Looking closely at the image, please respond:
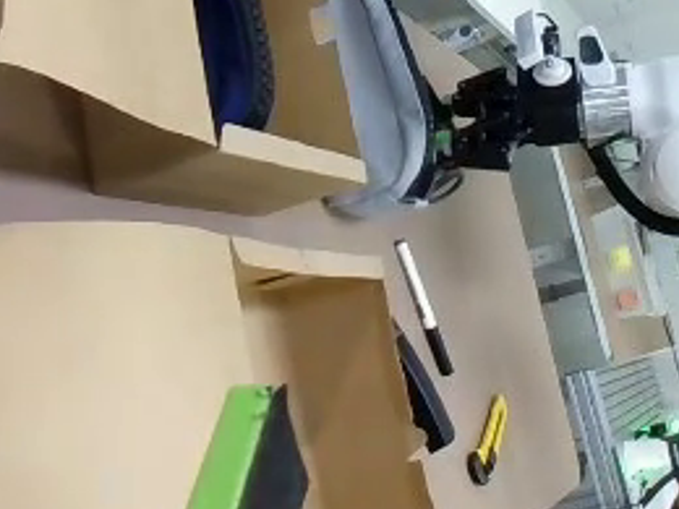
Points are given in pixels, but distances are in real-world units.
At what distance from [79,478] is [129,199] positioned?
0.227 meters

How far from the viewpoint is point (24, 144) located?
473mm

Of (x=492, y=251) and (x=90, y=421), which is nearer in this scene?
(x=90, y=421)

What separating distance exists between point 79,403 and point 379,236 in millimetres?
509

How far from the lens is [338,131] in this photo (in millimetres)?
660

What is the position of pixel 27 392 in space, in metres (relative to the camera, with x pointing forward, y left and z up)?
(0.342, 0.118, -0.053)

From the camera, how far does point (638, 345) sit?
2310 mm

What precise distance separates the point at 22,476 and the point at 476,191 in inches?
34.22

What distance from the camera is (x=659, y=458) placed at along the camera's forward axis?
2073 mm

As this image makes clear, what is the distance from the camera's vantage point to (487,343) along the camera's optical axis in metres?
1.022

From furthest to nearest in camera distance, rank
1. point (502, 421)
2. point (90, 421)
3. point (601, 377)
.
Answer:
point (601, 377), point (502, 421), point (90, 421)

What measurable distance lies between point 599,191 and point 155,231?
206.4cm

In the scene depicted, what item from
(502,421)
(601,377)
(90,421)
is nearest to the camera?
(90,421)

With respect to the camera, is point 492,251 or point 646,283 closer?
point 492,251

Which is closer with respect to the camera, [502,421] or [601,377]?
[502,421]

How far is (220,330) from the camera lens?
441mm

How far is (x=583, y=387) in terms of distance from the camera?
2.133 m

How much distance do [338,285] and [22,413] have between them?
0.322 m

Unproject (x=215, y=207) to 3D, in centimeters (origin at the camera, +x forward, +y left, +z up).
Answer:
(60.9, 8.0, 2.9)

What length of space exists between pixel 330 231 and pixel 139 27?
0.358m

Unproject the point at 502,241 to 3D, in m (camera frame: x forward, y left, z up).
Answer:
(1.173, -0.203, 0.015)

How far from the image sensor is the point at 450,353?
36.38 inches

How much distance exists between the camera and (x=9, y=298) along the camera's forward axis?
349 millimetres
